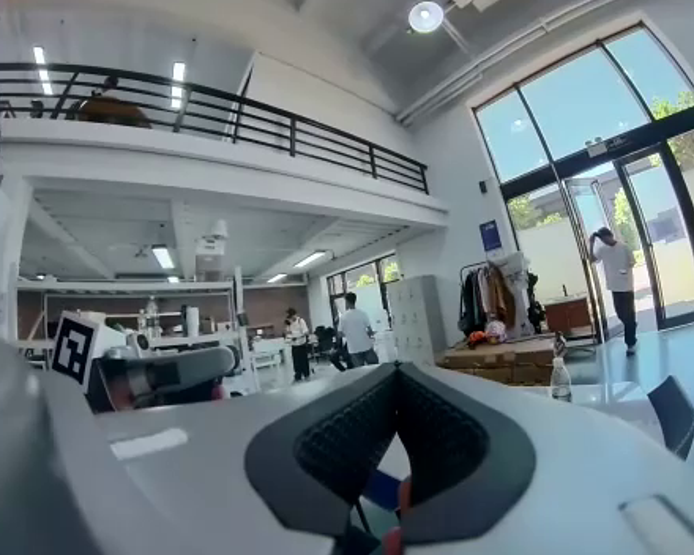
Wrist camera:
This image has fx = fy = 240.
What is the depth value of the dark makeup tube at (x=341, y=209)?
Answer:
not found
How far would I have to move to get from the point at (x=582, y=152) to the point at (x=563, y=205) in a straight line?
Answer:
2.8 feet
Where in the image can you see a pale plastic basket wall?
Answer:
not in this picture
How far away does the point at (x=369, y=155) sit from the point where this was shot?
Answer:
10.9 feet
